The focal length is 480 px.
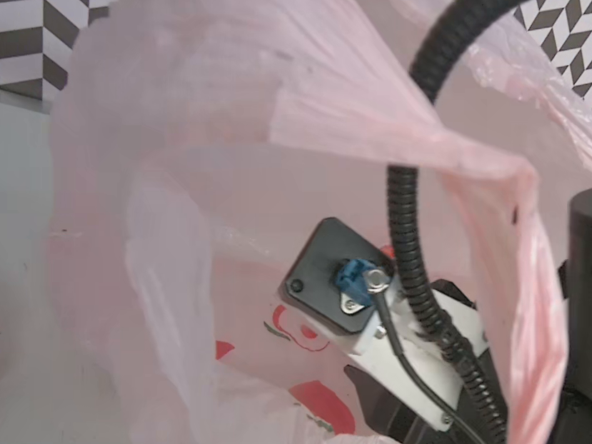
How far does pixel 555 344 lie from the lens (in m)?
0.071

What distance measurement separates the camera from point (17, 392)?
0.315m

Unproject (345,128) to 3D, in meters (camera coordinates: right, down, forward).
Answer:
(0.010, -0.015, 0.094)

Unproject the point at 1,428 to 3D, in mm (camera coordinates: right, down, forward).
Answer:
(-147, 105, 299)

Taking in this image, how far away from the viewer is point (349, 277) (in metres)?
0.182

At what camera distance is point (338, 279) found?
0.184 metres

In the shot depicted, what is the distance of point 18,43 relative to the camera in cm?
45.9

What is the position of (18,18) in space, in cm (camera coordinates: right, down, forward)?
(-17.4, -12.1, 44.9)

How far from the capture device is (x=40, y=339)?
1.119 feet

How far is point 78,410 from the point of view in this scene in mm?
316

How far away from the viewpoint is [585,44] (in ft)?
1.651

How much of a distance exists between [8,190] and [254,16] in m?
0.341

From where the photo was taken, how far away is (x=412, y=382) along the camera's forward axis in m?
0.183

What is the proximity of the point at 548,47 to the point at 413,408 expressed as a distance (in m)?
0.450
